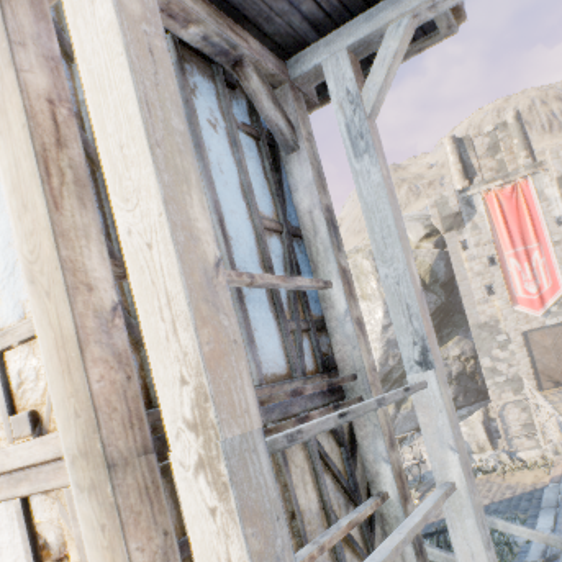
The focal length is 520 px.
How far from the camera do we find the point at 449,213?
35.0 metres

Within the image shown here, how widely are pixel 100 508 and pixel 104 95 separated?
1641 millimetres

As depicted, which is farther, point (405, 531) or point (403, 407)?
point (403, 407)

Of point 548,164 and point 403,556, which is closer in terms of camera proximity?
point 403,556

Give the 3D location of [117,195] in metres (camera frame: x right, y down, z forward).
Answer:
(-0.62, -0.31, 2.15)

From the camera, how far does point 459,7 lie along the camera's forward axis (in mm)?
4970

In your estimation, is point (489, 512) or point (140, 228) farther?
point (489, 512)

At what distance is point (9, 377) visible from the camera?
2802 millimetres

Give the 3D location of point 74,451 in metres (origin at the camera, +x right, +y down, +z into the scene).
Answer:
(-0.86, 0.73, 2.22)

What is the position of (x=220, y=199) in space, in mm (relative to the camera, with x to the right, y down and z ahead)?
(-444, -596, 4174)

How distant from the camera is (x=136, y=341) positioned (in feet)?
9.69

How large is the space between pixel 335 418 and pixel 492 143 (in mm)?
41948

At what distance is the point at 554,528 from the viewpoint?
9308mm

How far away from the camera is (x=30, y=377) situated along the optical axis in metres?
2.72

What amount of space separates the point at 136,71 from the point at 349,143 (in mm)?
2787

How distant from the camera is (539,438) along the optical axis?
31328 mm

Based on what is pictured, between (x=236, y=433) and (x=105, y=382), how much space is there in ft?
2.27

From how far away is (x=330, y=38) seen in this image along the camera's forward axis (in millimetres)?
4844

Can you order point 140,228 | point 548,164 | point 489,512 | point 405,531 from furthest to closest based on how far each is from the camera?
point 548,164 > point 489,512 > point 405,531 > point 140,228

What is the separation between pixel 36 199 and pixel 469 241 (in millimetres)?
35219

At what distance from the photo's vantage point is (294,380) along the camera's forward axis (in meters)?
4.07

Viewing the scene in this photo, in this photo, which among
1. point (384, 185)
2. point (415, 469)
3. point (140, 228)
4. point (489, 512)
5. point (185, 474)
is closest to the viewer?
point (185, 474)

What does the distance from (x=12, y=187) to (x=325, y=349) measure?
2.97 m
